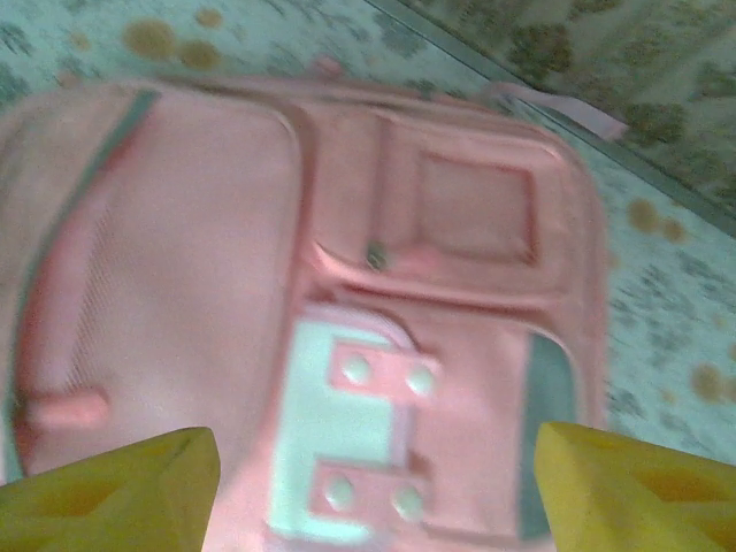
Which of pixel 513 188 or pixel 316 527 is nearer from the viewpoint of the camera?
pixel 316 527

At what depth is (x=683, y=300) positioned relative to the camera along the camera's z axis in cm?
46.2

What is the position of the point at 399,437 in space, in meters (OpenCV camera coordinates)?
(0.014, 0.081, 0.225)

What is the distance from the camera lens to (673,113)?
0.443m

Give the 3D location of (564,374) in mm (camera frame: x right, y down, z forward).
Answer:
(107, 55, 249)

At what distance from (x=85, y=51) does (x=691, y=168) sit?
1.985ft

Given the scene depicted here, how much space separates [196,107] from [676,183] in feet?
1.666

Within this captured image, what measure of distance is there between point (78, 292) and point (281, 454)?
5.01 inches

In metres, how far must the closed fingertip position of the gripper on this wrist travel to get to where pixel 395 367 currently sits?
0.137

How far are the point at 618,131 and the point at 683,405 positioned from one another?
0.291 metres

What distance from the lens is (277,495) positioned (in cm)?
21.2

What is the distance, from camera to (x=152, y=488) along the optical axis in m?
0.068

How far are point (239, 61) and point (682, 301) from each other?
0.493 metres

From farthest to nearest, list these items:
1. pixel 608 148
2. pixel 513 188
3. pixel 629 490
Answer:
pixel 608 148 → pixel 513 188 → pixel 629 490

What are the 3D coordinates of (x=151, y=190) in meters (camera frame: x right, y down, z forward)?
(-0.115, -0.045, 0.234)

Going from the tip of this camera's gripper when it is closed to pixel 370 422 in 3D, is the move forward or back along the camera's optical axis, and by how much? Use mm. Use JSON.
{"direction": "forward", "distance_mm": 131}

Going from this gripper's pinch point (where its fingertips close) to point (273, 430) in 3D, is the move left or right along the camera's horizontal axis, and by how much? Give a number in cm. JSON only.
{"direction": "left", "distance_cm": 4.9}

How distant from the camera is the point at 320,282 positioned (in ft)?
0.787

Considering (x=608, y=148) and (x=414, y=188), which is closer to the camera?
(x=414, y=188)

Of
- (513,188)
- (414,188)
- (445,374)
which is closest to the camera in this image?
(445,374)

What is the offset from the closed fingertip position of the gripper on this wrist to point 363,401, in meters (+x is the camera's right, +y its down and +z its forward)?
(-0.005, 0.028, 0.133)

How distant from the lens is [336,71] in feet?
1.353

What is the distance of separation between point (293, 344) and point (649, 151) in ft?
1.548

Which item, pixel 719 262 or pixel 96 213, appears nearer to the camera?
pixel 96 213

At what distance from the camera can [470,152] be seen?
28.8cm

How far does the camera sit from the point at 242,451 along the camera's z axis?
214 millimetres

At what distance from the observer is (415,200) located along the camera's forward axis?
0.261 meters
